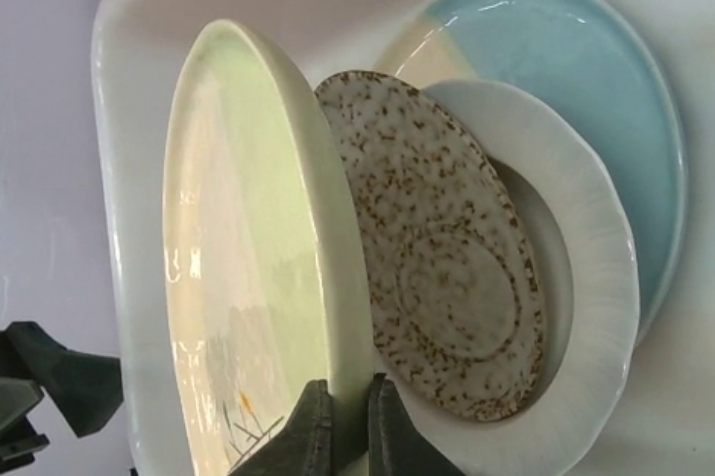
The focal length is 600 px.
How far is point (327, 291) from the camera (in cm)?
12.9
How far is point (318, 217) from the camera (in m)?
0.13
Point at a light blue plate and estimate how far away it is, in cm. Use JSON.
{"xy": [538, 35], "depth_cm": 25.5}
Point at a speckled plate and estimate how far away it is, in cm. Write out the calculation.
Position in the image: (454, 287)
Opposite edges: (403, 82), (482, 420)
Span in the image = √((482 − 403)² + (420 − 82)²) = 347 px
Physical span ≈ 15.5 cm
Depth = focal length × physical span / span in the image = 600 × 15.5 / 347 = 26.8 cm
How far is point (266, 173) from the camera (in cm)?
19.3
